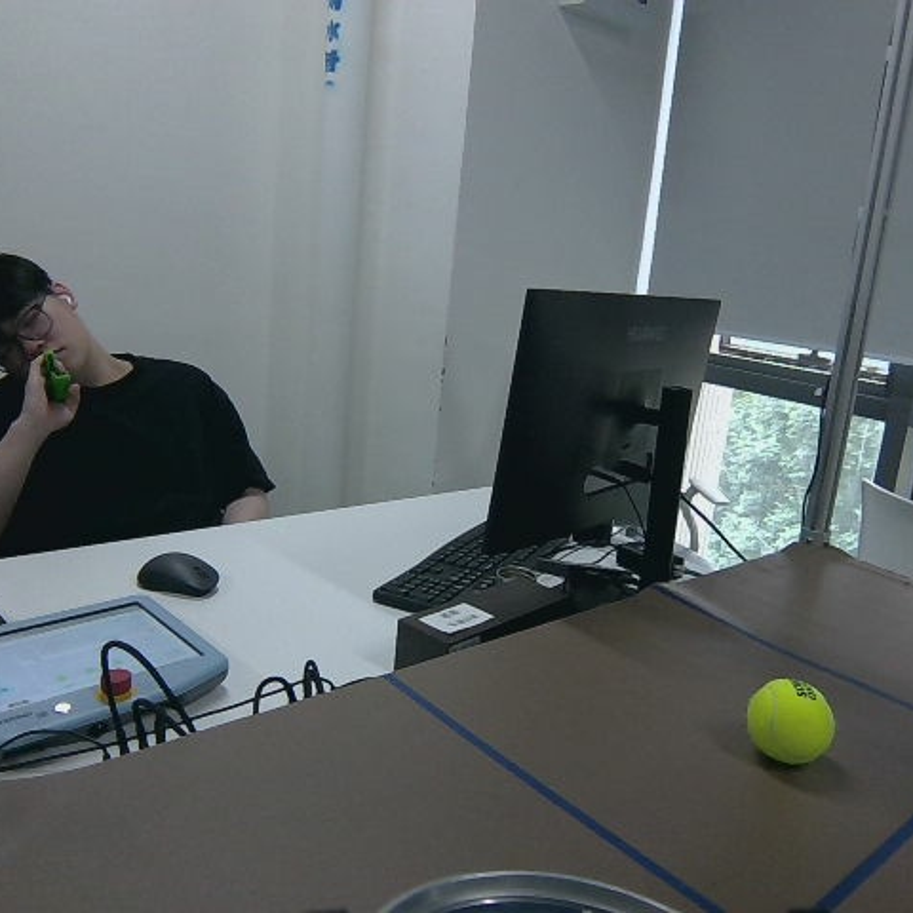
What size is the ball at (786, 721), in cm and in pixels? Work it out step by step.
True span ≈ 6.7 cm
Endpoints: (748, 721), (834, 721)
Span in pixels = 834 - 748 = 86 px
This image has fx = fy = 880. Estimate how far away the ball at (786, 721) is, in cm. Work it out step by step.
Distance from the camera = focal length × true span / span in pixels = 880 × 6.7 / 86 = 68.6 cm
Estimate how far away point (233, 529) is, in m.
1.414
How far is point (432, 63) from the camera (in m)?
2.250
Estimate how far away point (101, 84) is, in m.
2.157
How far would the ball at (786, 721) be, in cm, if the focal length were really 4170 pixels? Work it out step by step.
Distance from the camera = focal length × true span / span in pixels = 4170 × 6.7 / 86 = 324.9 cm
